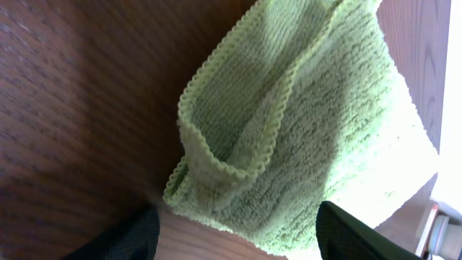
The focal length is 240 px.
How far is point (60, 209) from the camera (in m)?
0.075
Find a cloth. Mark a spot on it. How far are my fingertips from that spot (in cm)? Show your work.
Where the fingertips would meet: at (230, 213), depth ≈ 9.5 cm
Cloth: at (302, 132), depth ≈ 9.0 cm
Forward = object depth - fingertip depth = 9.0 - 9.5 = -0.5 cm
Right of the fingertips ≈ 2.8 cm
Down from the fingertips ≈ -3.3 cm
Straight-line distance = √(forward² + right² + down²) = √((-0.5)² + 2.8² + (-3.3)²) = 4.4 cm
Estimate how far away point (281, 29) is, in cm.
8.2
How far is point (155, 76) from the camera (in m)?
0.085
